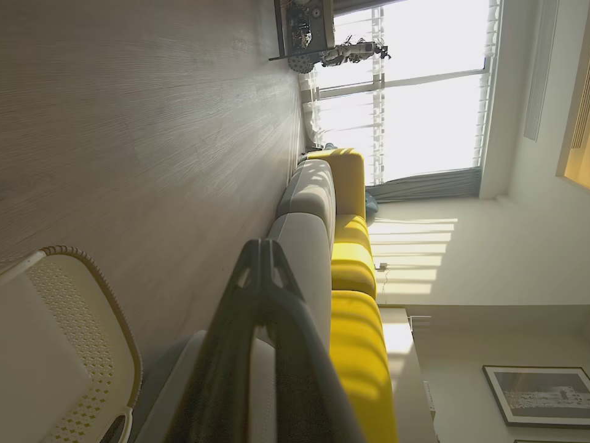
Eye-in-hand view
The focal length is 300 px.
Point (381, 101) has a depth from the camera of 371 cm.
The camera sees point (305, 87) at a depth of 367 cm.
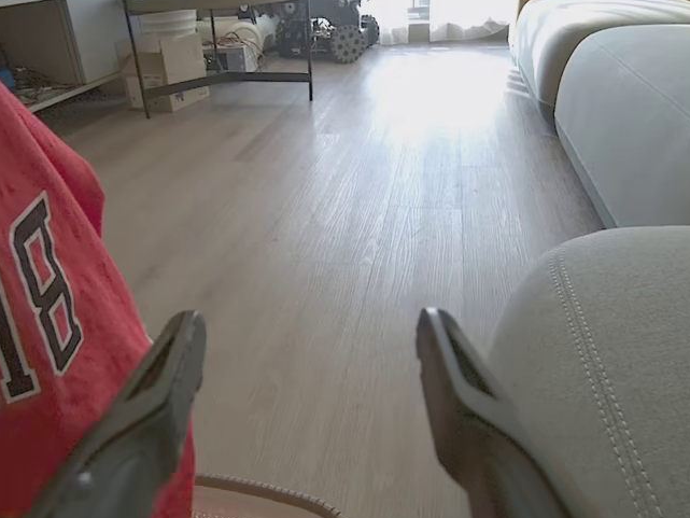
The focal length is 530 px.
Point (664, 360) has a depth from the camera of 35 cm.
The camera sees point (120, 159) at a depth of 180 cm.
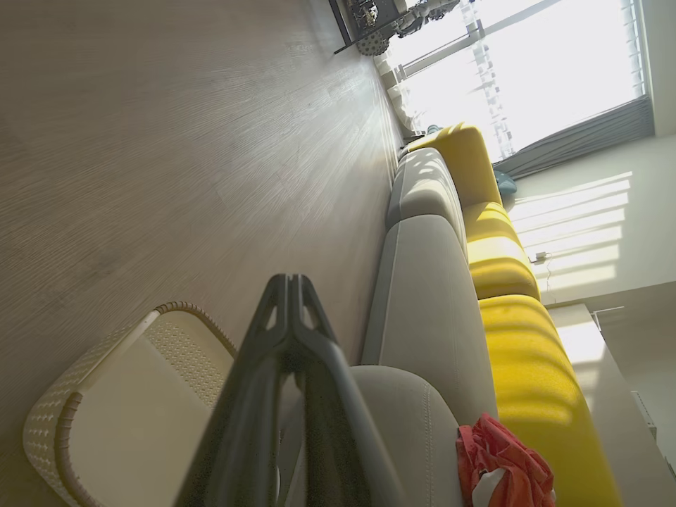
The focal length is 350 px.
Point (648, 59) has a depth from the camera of 316 cm.
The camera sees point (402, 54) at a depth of 352 cm.
